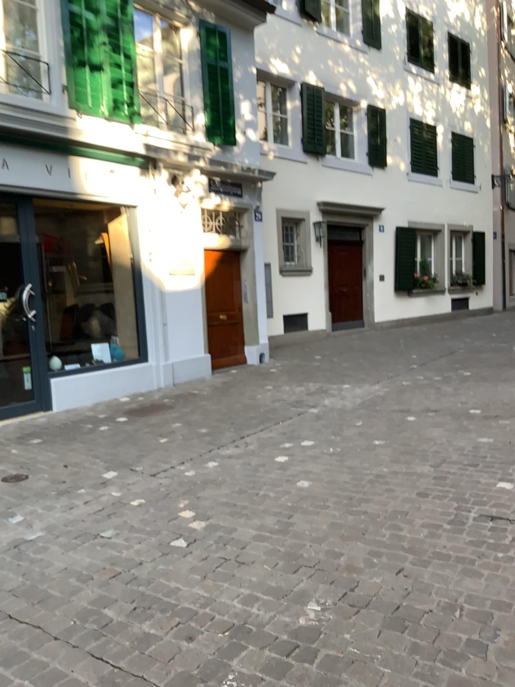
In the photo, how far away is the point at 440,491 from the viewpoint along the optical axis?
3477 millimetres

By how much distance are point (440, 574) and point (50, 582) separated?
5.82 ft

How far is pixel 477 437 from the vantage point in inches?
176

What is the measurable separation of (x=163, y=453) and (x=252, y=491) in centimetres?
133

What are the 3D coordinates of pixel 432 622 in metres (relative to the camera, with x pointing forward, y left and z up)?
(2.15, -0.66, -1.07)

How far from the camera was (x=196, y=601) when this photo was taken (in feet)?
7.99

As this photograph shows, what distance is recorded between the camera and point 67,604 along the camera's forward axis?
249 centimetres

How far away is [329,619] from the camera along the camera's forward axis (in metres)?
2.22

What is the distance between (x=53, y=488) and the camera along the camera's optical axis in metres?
4.07

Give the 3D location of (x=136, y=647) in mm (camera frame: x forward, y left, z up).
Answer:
(2162, 449, -1167)

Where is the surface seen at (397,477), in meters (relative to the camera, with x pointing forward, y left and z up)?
(3.78, -0.92, -0.93)

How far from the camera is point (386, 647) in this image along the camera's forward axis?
2029 millimetres

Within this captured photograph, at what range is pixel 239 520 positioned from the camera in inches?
129

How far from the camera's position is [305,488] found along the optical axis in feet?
12.2

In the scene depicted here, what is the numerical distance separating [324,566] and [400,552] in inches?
14.8
